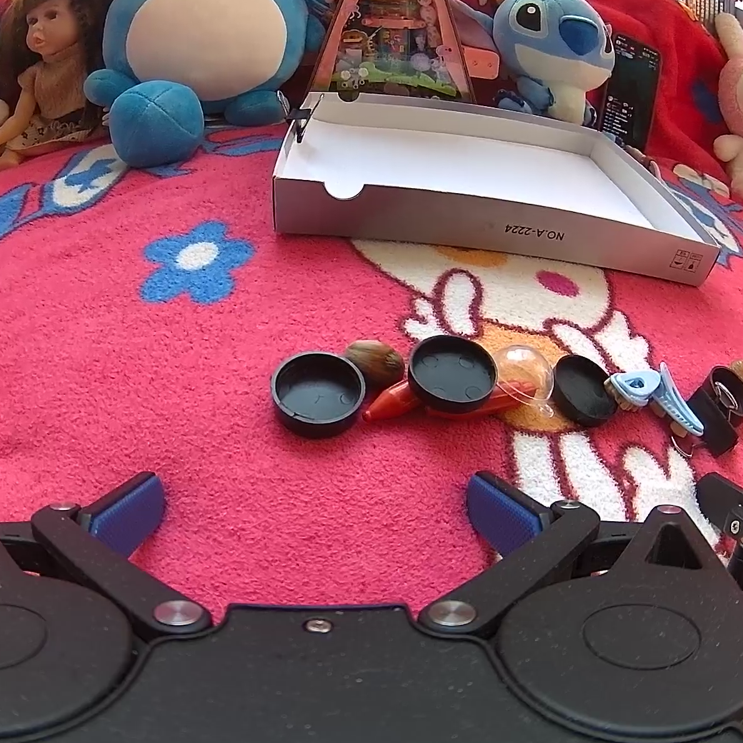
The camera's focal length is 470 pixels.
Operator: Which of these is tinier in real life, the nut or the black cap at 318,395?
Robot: the nut
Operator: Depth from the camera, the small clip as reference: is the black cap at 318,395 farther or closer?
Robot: closer
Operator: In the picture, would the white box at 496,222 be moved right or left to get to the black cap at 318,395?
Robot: left
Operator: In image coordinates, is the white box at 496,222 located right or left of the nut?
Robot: right
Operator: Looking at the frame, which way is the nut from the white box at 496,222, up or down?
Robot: down
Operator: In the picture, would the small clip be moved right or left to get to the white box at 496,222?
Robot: right
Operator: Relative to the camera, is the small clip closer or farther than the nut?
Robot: farther
